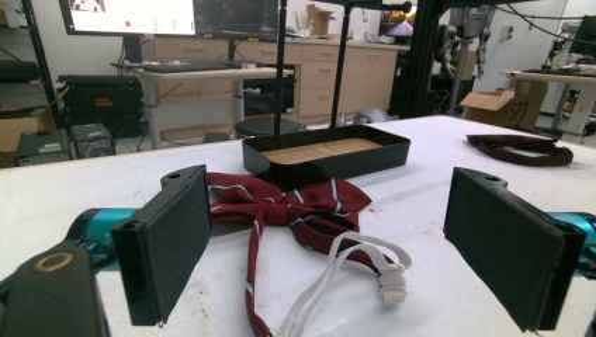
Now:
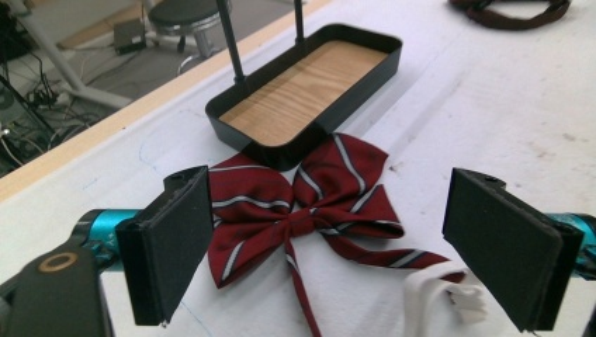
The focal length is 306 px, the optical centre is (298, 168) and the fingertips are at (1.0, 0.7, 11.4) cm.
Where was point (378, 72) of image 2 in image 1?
[384, 155]
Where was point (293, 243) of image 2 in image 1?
[265, 227]
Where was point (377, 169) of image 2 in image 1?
[357, 204]
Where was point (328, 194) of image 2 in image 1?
[308, 202]
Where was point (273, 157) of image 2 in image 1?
[277, 180]
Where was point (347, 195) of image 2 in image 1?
[323, 206]
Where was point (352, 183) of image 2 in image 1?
[330, 200]
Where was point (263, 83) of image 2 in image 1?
[293, 145]
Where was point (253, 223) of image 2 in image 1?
[241, 204]
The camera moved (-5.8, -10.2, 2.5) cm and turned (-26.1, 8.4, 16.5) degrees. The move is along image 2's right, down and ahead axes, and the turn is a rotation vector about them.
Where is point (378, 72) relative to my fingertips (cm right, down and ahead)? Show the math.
Match in image 1: (384, 155)
Lens distortion: small
Corrected for the turn = (384, 155) rotated by (26.1, -8.4, -16.5) degrees = (316, -16)
Parallax in y = -16 - 72 = -88 px
Pixels from centre = -16 - 168 = -184 px
Depth = (focal length · move down - pixels from centre · move ahead) / parallax = (306 · (-10.2) - (-184) · 2.5) / (-88) = (-3121.2 - (-460)) / (-88) = -2661.2 / (-88) = 30.2 cm
Right of the camera ≈ 8.0 cm
Down from the camera ≈ -9.6 cm
Offset = (right, down, depth) - fingertips = (8.0, -9.6, 30.2) - (1.0, 0.7, 11.4) = (7.0, -10.3, 18.8) cm
Would closing now pinch that exact spot? no
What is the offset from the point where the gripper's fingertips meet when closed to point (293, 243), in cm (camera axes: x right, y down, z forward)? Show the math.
Match in image 1: (265, 227)
Lens distortion: small
Corrected for the turn = (265, 227) rotated by (26.1, -8.4, -16.5) degrees = (216, 101)
Parallax in y = 101 - 243 = -142 px
Pixels from centre = 101 - 168 = -67 px
Depth = (focal length · move down - pixels from centre · move ahead) / parallax = (306 · (-10.2) - (-67) · 2.5) / (-142) = (-3121.2 - (-167.5)) / (-142) = -2953.7 / (-142) = 20.8 cm
Right of the camera = (x - centre x) · depth / focal length = (293 - 298) · 20.8 / 306 = -0.3 cm
Down from the camera = (y - centre y) · depth / focal length = (243 - 168) · 20.8 / 306 = 5.1 cm
Offset = (right, down, depth) - fingertips = (-0.3, 5.1, 20.8) - (1.0, 0.7, 11.4) = (-1.3, 4.4, 9.4) cm
Would closing now pinch that exact spot? no
